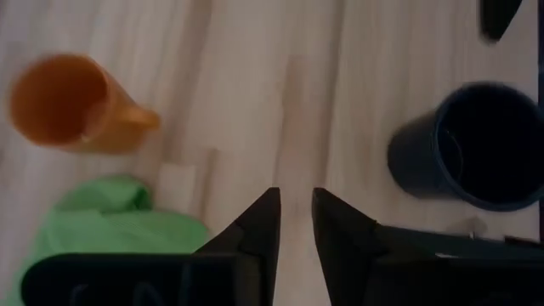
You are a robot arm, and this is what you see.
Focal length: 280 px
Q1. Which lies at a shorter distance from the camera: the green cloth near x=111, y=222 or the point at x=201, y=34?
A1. The green cloth near x=111, y=222

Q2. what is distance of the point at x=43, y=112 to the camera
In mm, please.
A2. ~260 millimeters

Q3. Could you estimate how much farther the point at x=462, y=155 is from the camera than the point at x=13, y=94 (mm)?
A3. ~75 millimeters

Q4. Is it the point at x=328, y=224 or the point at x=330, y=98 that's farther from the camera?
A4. The point at x=330, y=98

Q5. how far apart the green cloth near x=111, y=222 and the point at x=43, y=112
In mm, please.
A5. ~123 millimeters

